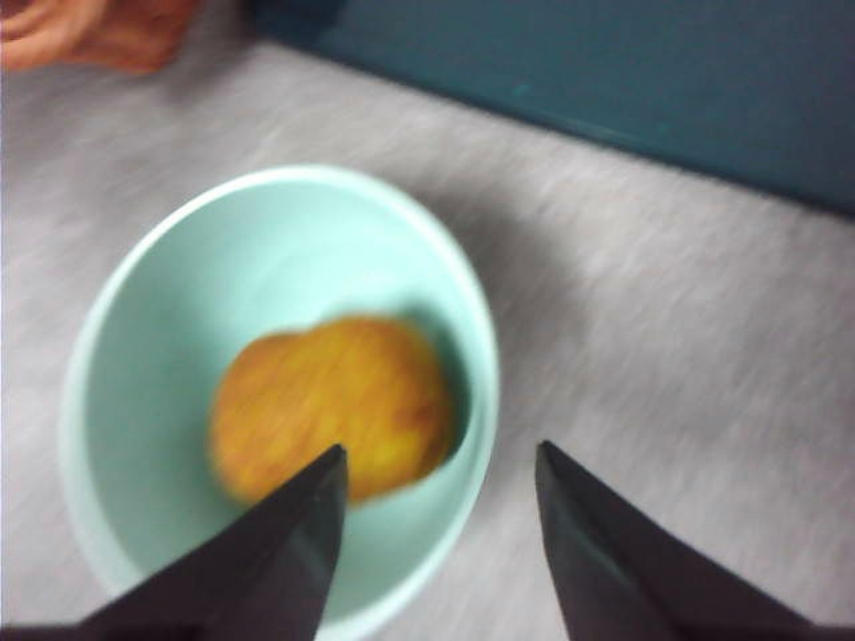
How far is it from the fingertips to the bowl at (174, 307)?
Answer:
11.1 cm
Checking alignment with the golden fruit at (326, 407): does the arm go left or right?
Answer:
left
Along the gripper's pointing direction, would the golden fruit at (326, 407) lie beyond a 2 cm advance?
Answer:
yes
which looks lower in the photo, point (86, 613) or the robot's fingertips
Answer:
point (86, 613)
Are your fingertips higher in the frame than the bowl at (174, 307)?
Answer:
no
